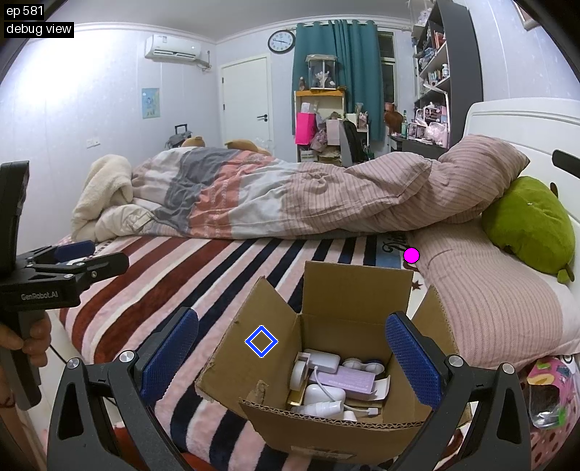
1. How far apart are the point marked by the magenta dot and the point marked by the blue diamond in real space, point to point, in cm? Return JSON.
{"answer_cm": 50.6}
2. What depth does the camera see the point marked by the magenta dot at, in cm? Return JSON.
{"answer_cm": 55.0}
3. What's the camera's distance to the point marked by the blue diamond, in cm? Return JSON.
{"answer_cm": 20.6}
